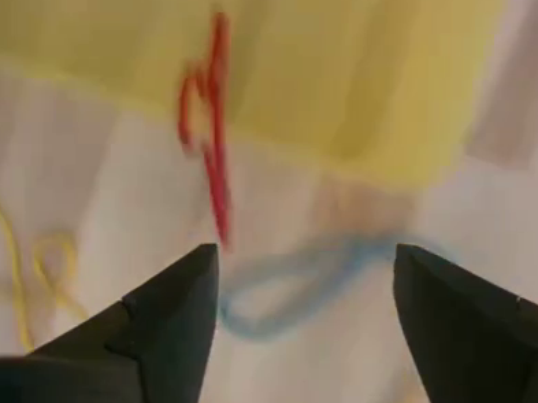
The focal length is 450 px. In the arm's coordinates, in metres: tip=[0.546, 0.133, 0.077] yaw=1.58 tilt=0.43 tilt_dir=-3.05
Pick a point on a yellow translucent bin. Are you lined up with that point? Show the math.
Yellow translucent bin: at (364, 21)
Going straight down, the gripper lands at: (305, 249)
Error right in the image ≈ 0.026 m
Error up in the image ≈ 0.098 m
Image right, in the arm's axes = (cos(yaw), sin(yaw)) = (cos(1.58), sin(1.58)) = (-0.009, 1.000)
Image up, in the arm's axes = (-sin(yaw), cos(yaw)) = (-1.000, -0.009)
Move = error right · image right + error up · image up = 0.026 · (-0.009, 1.000) + 0.098 · (-1.000, -0.009) = (-0.098, 0.025) m
Target = tip + move = (0.546, 0.133) + (-0.098, 0.025) = (0.448, 0.158) m
Length of the move = √((-0.098)² + 0.025²) = 0.101 m
Lined up (within 0.02 m)? 0.101 ≥ 0.02, so no
